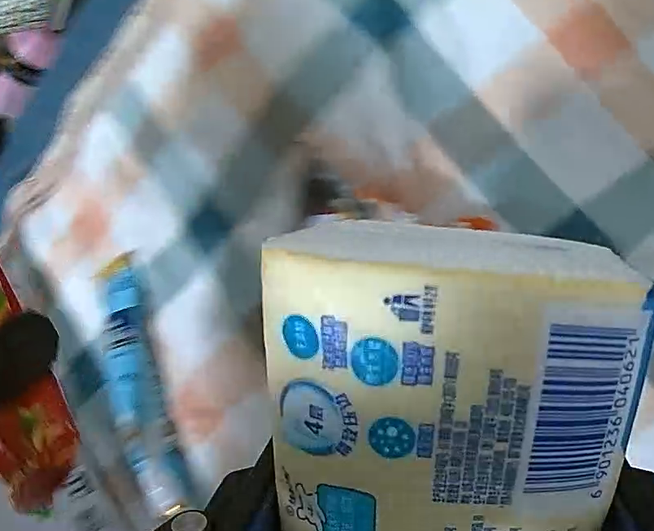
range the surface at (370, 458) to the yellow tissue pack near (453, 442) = 1.4cm
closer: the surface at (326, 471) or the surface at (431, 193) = the surface at (326, 471)
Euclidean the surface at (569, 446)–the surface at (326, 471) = 4.0cm
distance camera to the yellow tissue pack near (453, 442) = 7.3cm
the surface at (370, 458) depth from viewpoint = 7.7cm
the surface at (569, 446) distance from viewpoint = 6.8cm
